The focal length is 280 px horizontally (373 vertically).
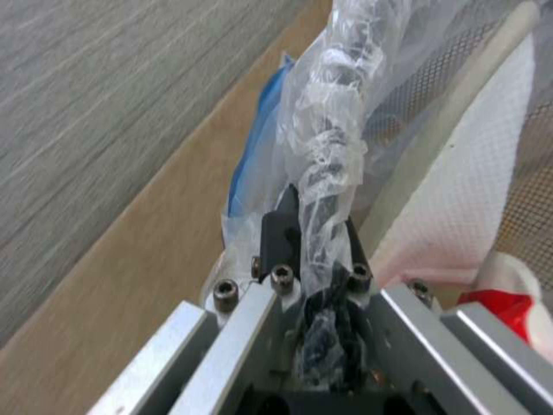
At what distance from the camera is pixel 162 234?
17.38 inches

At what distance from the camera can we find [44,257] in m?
0.399

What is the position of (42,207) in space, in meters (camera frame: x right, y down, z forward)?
(-0.361, -0.003, 0.426)

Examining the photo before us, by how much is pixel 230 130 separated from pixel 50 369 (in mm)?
388

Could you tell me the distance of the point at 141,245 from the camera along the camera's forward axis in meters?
0.428

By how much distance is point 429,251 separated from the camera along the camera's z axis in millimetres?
150

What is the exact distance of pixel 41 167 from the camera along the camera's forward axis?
1.481 ft

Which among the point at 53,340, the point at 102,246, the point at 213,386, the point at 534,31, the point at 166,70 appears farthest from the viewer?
the point at 166,70

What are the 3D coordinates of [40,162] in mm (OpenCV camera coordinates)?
(-389, -58, 453)

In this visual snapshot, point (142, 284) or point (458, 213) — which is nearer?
point (458, 213)

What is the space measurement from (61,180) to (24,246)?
9.2 cm

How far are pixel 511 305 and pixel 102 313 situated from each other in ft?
1.436

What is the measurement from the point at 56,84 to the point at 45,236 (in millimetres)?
244

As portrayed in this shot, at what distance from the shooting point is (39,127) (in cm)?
47.8

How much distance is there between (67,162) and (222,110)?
278 mm

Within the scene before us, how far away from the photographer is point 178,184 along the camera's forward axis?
48.2cm

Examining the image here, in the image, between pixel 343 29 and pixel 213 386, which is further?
pixel 343 29

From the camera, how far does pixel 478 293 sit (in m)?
0.152

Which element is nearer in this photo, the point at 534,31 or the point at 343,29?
the point at 343,29

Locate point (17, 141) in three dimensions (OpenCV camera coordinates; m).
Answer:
(-0.433, -0.086, 0.461)

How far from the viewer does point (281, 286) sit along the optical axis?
9.6cm

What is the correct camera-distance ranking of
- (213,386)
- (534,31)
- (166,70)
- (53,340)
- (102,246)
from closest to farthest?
(213,386)
(534,31)
(53,340)
(102,246)
(166,70)

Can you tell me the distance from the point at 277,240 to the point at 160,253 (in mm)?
366
